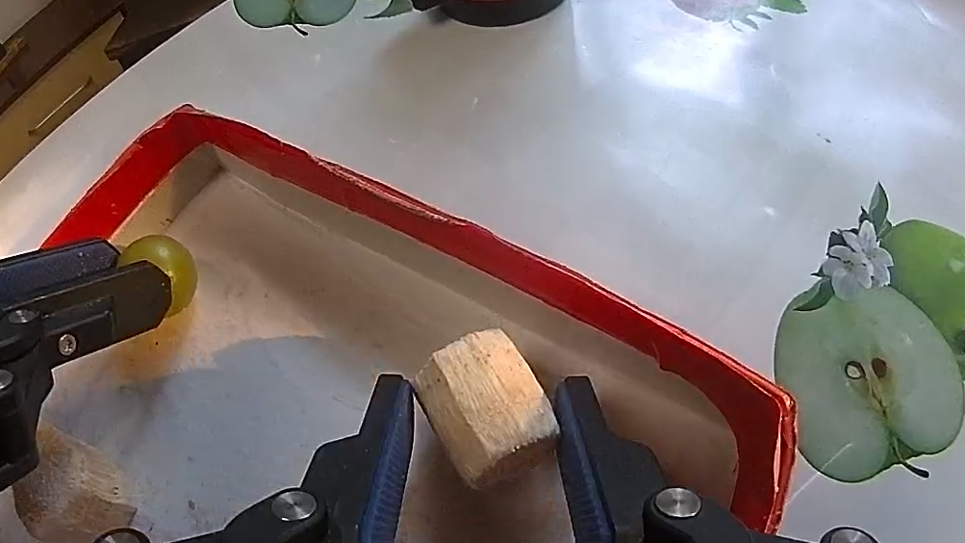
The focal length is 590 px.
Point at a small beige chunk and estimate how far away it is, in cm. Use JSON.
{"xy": [481, 396], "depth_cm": 11.1}
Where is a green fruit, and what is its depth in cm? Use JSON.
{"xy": [866, 366], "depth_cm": 12.7}
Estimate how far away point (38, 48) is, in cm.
128.2
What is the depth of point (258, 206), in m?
0.18
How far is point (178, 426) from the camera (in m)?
0.14
